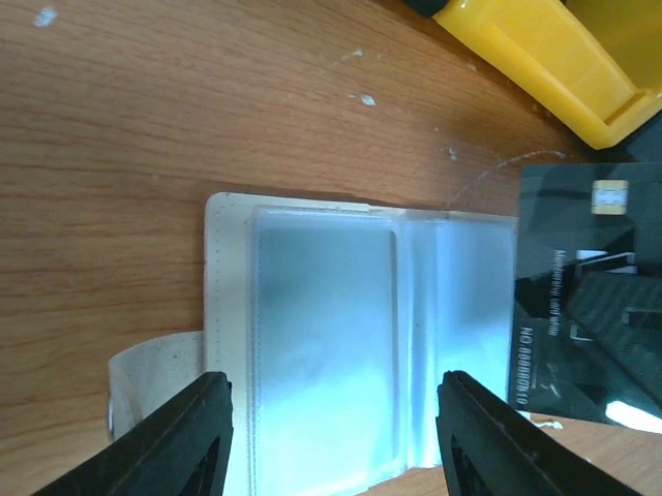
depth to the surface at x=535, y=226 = 137 millimetres
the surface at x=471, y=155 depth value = 189 millimetres
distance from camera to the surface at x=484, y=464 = 73 millimetres
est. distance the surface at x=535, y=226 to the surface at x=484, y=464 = 90 millimetres
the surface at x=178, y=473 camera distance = 71 millimetres
